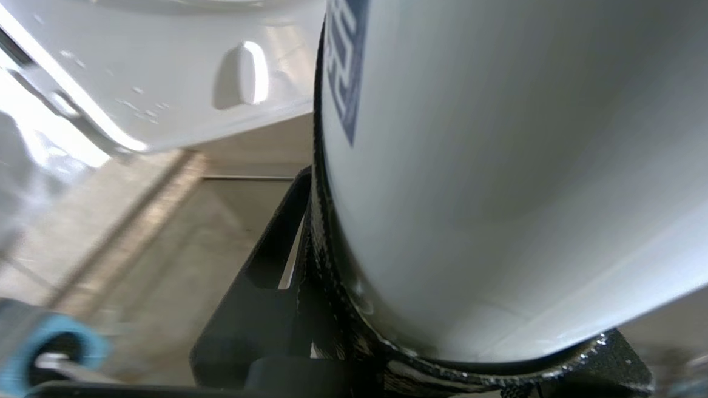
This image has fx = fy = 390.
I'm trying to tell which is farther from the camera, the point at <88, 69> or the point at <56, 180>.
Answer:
point at <56, 180>
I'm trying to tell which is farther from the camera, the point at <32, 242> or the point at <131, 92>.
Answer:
point at <32, 242>
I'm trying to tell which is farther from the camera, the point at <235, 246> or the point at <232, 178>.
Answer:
point at <235, 246>
